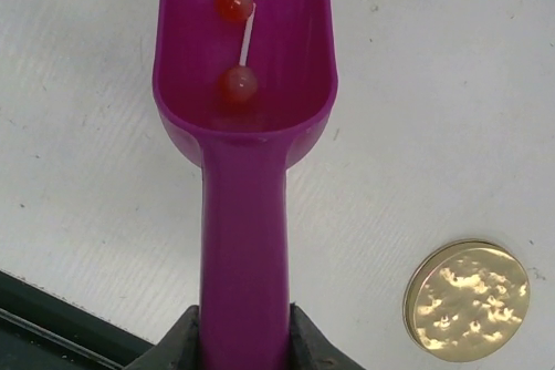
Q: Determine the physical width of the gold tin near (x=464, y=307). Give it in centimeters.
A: ~8.4 cm
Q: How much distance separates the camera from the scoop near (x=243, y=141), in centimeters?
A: ~13.5 cm
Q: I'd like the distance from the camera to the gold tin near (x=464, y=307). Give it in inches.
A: ~12.7 in
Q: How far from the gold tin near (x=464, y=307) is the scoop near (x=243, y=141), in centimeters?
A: ~24.8 cm
